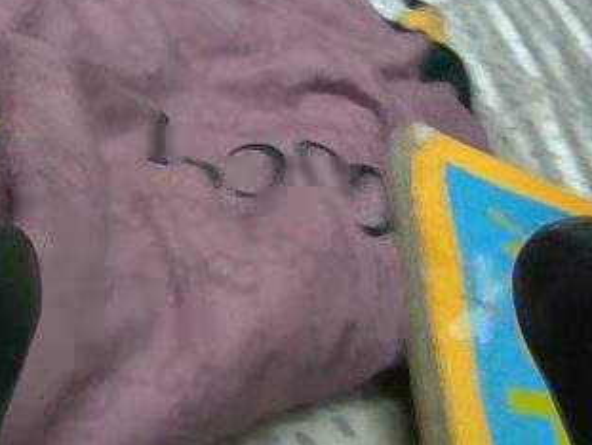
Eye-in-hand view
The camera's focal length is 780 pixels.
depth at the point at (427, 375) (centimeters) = 23.4
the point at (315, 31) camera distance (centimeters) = 38.3
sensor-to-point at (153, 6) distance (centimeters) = 26.7
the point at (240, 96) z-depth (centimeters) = 26.9
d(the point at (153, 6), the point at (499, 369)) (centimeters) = 16.6
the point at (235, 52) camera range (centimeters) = 27.9
